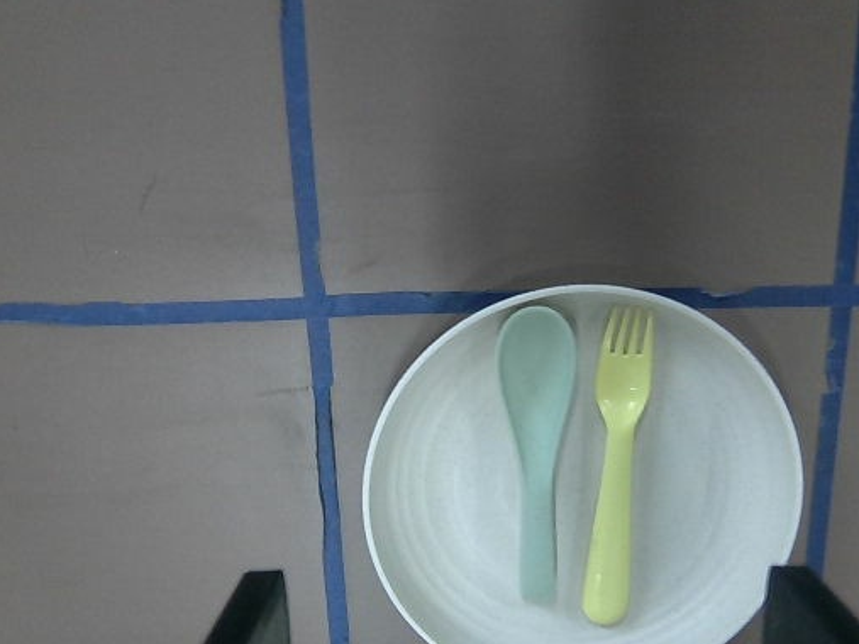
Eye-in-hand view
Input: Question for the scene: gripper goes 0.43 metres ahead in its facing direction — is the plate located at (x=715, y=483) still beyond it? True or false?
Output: False.
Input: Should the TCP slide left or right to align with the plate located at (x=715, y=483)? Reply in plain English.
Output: Right, I think.
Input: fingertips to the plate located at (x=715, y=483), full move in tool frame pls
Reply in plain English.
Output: It's 0.104 metres right, 0.050 metres down and 0.224 metres forward in the gripper's frame.
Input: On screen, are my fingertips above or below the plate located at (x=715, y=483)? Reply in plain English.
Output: In the picture, the fingertips are below the plate located at (x=715, y=483).
